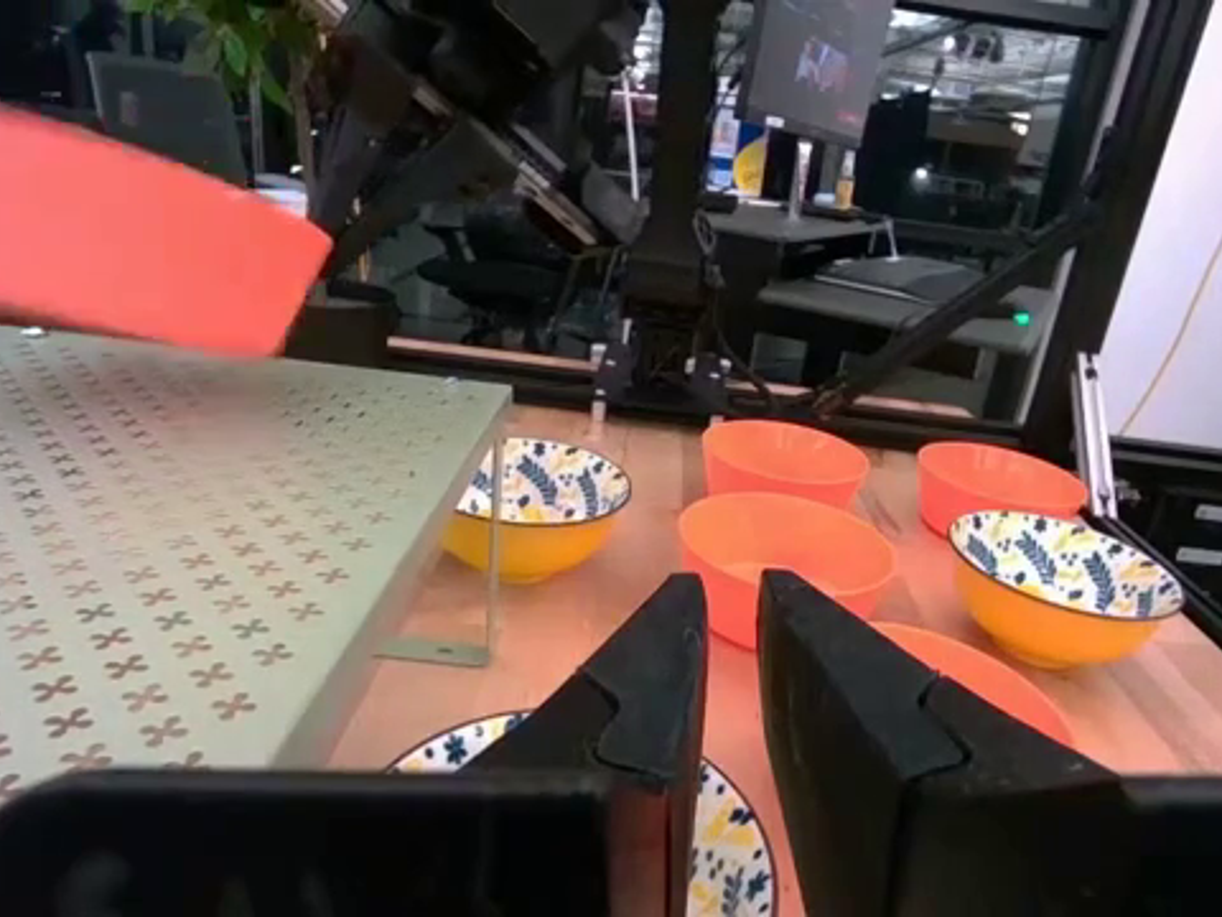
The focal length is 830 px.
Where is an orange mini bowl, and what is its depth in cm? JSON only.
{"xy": [1039, 485], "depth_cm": 61.9}
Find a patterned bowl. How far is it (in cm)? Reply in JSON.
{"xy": [734, 869], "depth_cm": 23.5}
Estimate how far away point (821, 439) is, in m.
0.619
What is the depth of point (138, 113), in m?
1.795
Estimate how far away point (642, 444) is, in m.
0.704
